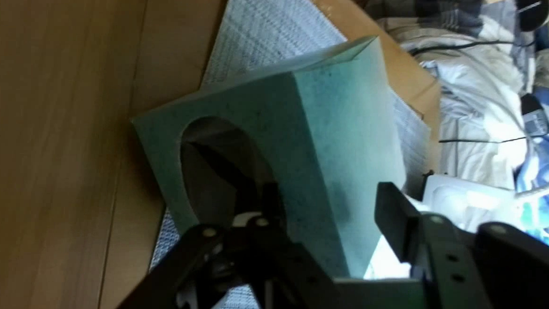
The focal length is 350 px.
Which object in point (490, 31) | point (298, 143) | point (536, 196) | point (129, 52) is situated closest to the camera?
point (298, 143)

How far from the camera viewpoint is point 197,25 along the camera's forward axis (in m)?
0.263

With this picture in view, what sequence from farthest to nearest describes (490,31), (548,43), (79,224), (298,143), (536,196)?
1. (548,43)
2. (490,31)
3. (536,196)
4. (79,224)
5. (298,143)

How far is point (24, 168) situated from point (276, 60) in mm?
220

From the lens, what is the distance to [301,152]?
0.149 meters

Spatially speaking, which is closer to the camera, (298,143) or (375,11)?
(298,143)

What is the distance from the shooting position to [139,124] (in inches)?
7.94

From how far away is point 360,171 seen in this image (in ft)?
0.606

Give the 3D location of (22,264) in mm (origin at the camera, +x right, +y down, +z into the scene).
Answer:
(-134, 58, 180)

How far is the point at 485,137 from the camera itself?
86.5cm

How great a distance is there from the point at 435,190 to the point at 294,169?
43.0 centimetres

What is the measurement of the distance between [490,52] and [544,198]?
489 millimetres

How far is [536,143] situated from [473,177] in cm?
34.6

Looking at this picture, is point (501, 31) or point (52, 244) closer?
point (52, 244)

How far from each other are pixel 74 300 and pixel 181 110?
129 millimetres

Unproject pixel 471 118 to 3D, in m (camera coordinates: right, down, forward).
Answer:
(0.479, -0.088, 0.856)

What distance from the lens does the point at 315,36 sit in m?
0.369

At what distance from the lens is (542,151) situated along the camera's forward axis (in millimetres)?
1032

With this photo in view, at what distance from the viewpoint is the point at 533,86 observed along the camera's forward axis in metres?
1.112

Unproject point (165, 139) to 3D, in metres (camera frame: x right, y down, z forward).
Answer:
(-0.061, -0.009, 0.193)

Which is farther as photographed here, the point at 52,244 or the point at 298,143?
the point at 52,244

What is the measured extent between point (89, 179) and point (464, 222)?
0.514m

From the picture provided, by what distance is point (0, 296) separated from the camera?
0.172m
